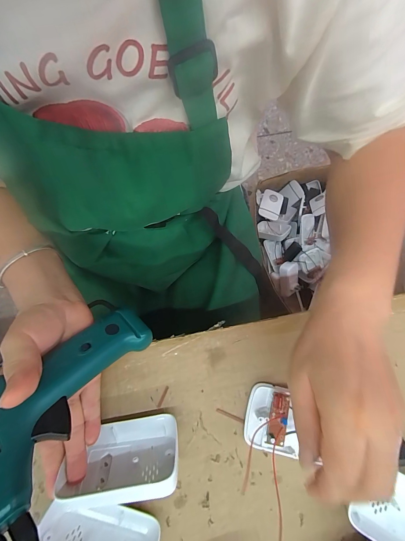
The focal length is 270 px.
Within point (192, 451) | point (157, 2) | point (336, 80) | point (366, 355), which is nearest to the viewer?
point (157, 2)

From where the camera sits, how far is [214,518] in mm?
244

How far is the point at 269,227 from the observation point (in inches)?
28.99

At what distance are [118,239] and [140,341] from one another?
0.540 ft

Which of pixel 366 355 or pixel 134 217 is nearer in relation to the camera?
pixel 366 355

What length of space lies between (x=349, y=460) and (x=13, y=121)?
29.5 cm

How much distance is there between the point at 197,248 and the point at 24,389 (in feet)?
0.890

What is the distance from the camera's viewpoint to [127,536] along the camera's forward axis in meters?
0.236

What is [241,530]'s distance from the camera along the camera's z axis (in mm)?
244

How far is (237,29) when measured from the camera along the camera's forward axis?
0.554 ft

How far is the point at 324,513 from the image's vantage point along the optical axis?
0.799 feet

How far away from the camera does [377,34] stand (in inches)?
6.97

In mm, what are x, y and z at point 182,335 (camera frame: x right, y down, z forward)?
(-20, 68, 278)

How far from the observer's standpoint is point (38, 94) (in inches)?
6.63

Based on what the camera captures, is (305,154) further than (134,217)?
Yes

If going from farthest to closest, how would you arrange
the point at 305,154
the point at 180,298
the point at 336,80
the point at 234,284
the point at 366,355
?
1. the point at 305,154
2. the point at 180,298
3. the point at 234,284
4. the point at 336,80
5. the point at 366,355

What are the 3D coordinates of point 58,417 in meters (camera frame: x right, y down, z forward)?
(-0.102, 0.104, 0.189)

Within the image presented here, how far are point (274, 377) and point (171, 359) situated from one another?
0.105m

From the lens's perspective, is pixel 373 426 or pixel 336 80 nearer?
pixel 373 426

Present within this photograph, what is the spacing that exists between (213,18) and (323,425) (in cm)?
25.8

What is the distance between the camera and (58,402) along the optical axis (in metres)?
0.195

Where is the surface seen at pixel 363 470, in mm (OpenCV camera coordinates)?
(92, 114, 152)

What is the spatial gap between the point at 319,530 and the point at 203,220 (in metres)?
0.351
